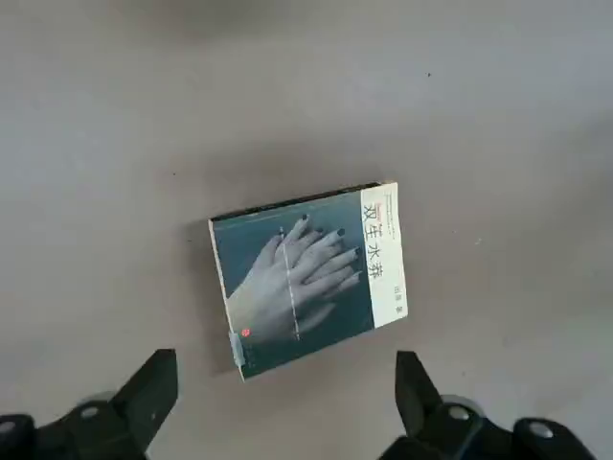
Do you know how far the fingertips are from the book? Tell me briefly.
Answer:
About 0.230 m from the book.
